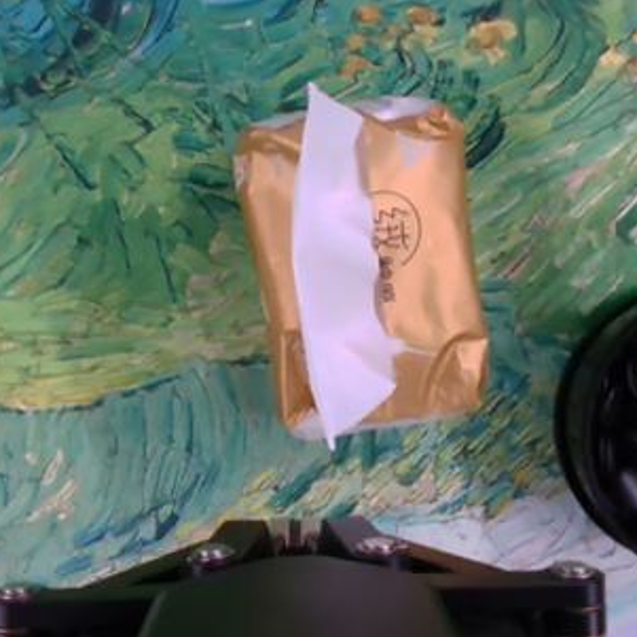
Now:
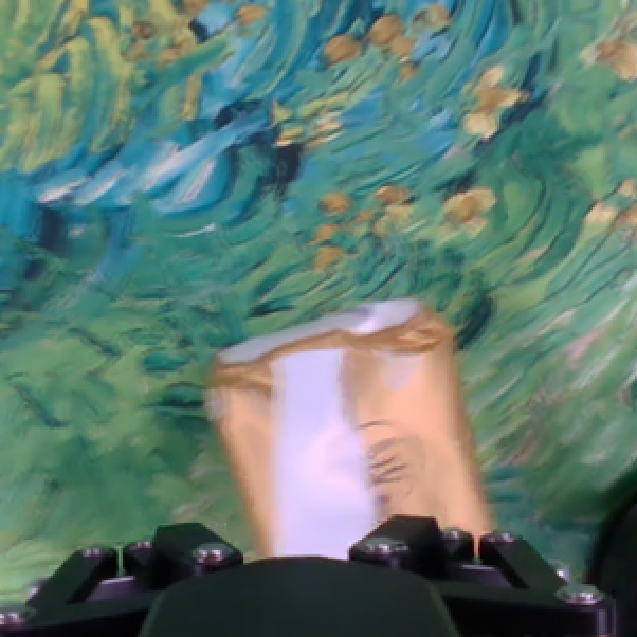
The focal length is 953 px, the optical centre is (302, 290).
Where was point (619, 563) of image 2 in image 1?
[589, 373]
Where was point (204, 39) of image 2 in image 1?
out of view
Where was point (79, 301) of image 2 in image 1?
[120, 74]
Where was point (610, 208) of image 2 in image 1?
[622, 54]
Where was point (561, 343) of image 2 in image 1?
[563, 173]
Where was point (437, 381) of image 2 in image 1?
[445, 167]
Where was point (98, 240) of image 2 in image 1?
[144, 19]
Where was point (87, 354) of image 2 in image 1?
[124, 124]
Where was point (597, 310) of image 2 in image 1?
[599, 146]
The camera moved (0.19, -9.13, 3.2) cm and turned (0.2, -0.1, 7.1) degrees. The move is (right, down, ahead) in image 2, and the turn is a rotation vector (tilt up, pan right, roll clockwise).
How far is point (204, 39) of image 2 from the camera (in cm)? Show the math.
In image 1: out of view, so can't triangulate
Depth by eye ≈ 41.0 cm
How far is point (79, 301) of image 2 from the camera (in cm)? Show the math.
In image 1: (120, 74)
Lens distortion: small
With the camera's turn undone = (120, 74) rotated by (-0.2, 0.1, -7.1) degrees = (97, 102)
Parallax in y = 102 - 301 = -199 px
Pixels from centre = 102 - 290 = -188 px
Depth = (focal length · move down - pixels from centre · move ahead) / parallax = (953 · (-9.13) - (-188) · 3.2) / (-199) = (-8700.89 - (-601.6)) / (-199) = -8099.29 / (-199) = 40.7 cm
